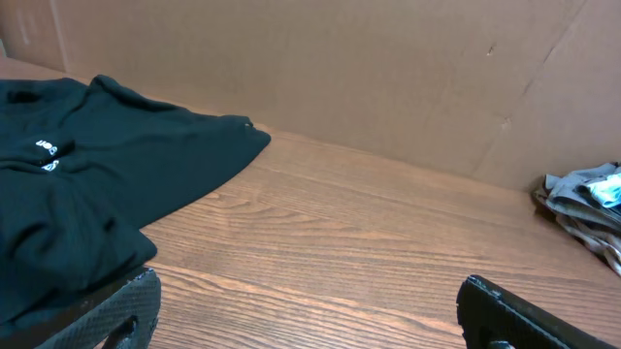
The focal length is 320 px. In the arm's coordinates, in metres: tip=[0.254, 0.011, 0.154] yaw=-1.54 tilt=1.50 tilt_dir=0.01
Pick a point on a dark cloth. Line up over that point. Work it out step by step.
Dark cloth: pixel (113, 156)
Going straight down, the gripper lands: below the picture
Offset right in the picture ≈ -0.201 m
Offset up in the picture ≈ 0.262 m
Picture right, in the arm's axes = (cos(yaw), sin(yaw)) = (cos(-1.54), sin(-1.54)) = (0.031, -1.000)
Picture up, in the arm's axes = (-sin(yaw), cos(yaw)) = (1.000, 0.031)
Move = offset right × picture right + offset up × picture up = -0.201 × (0.031, -1.000) + 0.262 × (1.000, 0.031) = (0.256, 0.209) m
Goal = tip + move = (0.254, 0.011) + (0.256, 0.209) = (0.510, 0.220) m
Distance to move = √(0.256² + 0.209²) = 0.330 m
Lined up before moving (within 0.02 m)? 0.330 ≥ 0.02, so no
